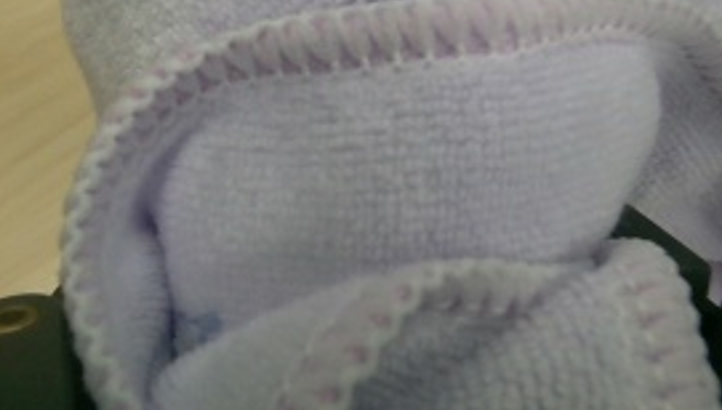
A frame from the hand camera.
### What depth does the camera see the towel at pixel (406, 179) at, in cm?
I'd estimate 6.7 cm.

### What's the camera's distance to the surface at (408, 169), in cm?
Estimated at 6.7 cm.

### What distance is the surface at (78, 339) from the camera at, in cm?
Depth: 7.2 cm.

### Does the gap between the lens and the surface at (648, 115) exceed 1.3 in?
yes

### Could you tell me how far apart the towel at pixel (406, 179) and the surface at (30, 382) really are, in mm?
Around 49 mm.

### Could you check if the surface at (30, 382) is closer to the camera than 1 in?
no

